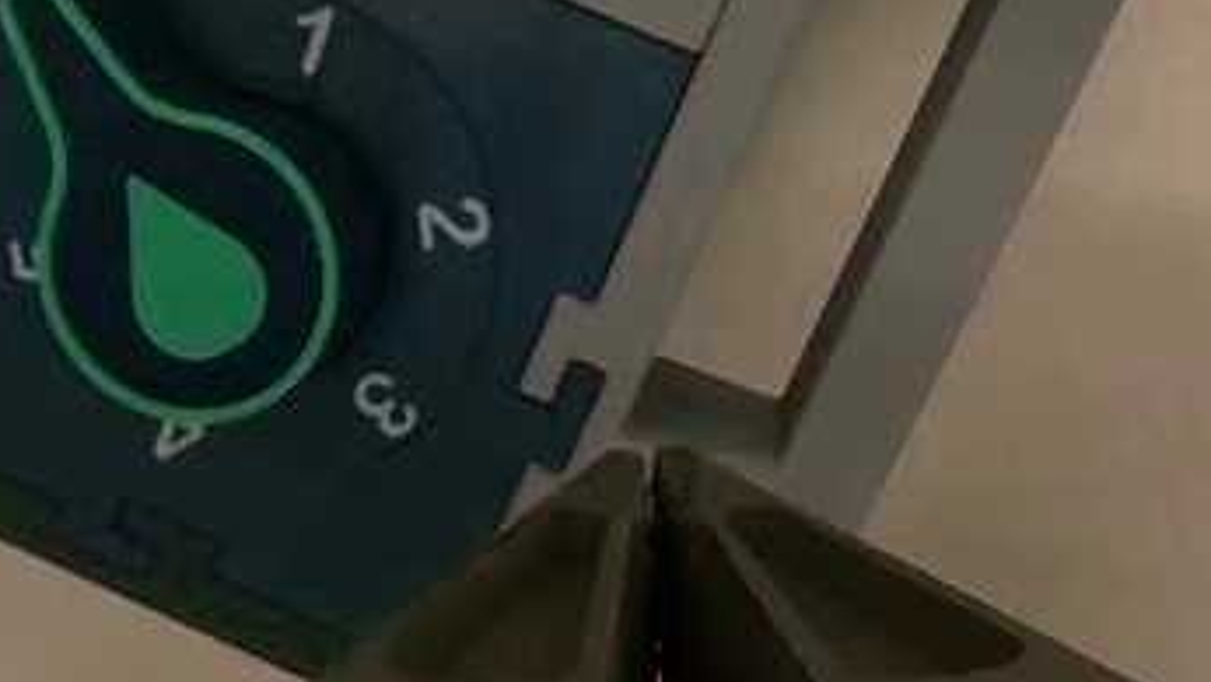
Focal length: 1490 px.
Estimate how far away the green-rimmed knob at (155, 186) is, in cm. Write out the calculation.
Actual size ≈ 4.0 cm
Edge pixels: (56, 343), (217, 89)
Size in pixels = √((217 − 56)² + (343 − 89)²) = 301 px
Depth = focal length × actual size / size in pixels = 1490 × 4.0 / 301 = 19.8 cm
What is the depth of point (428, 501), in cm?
21.7
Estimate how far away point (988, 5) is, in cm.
19.7
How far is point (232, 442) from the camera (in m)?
0.22
